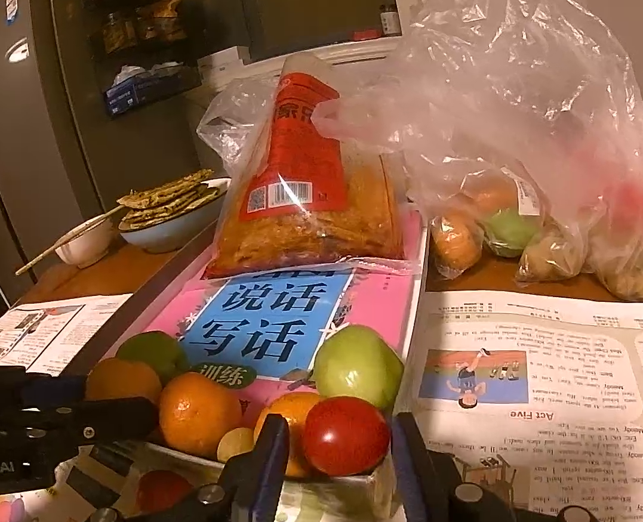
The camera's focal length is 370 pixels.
how far apart pixel (462,264) and pixel (354,71)
In cm, please.
113.0 cm.
At what distance from the camera does pixel (611,172) appear in cm?
17.6 cm.
Between pixel (147,393) and pixel (121,92), what's the distance in cm?
105.2 cm.
Roughly how far is pixel (167,497) from pixel (116,292) in the actual scene in cm?
32.9 cm.
